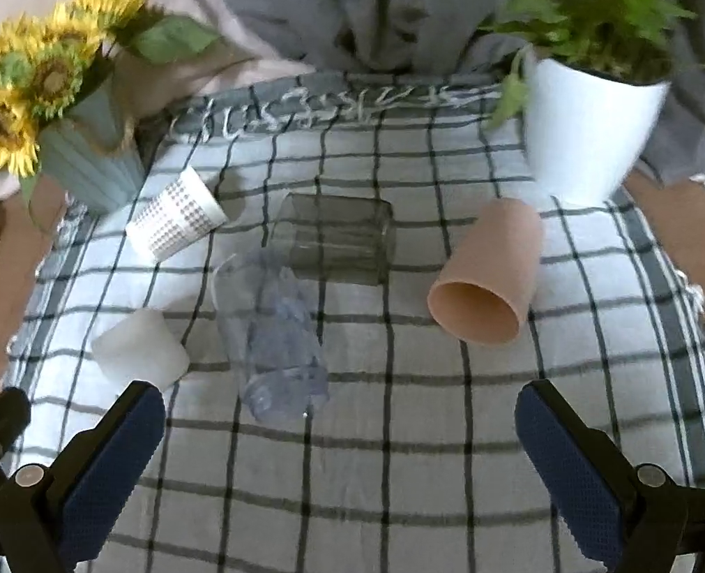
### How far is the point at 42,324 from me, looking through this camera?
~396mm.

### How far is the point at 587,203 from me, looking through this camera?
~389mm.

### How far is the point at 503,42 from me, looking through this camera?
~458mm.

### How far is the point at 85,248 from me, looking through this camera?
~454mm.

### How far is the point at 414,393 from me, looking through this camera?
~314mm.

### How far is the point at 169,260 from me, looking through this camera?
~423mm.

